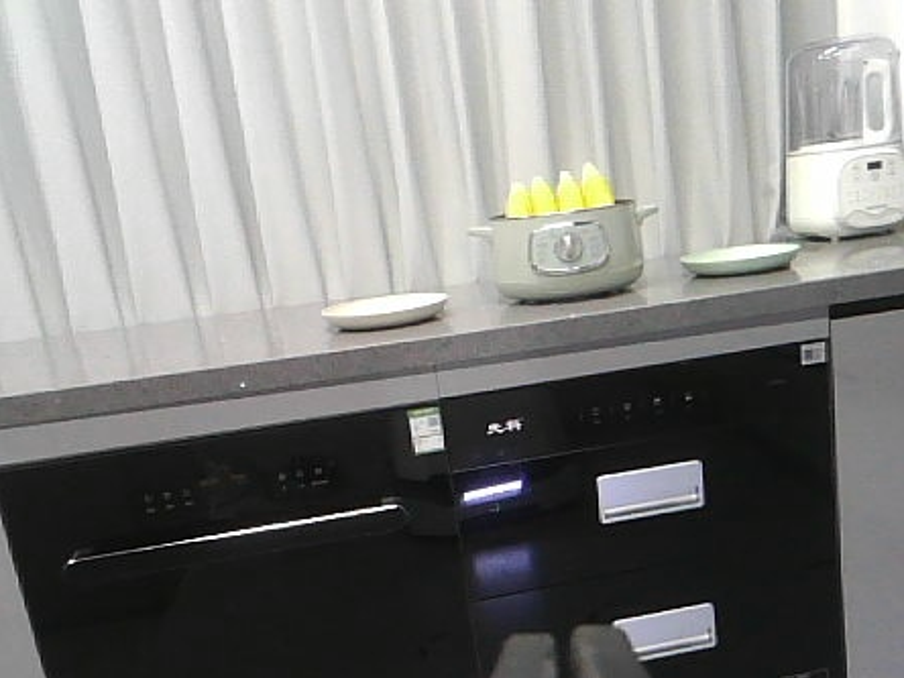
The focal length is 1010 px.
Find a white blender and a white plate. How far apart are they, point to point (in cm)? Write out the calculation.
White blender: at (848, 163), depth ≈ 187.3 cm
White plate: at (742, 259), depth ≈ 158.9 cm
Offset in the image plane ≈ 33.5 cm
Depth offset = 187.3 − 158.9 = 28.4 cm
Distance = √(offset in the image plane² + depth offset²) = √(33.5² + 28.4²) = 43.9 cm
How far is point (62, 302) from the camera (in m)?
1.903
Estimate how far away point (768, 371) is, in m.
1.505
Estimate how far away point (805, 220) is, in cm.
197.9
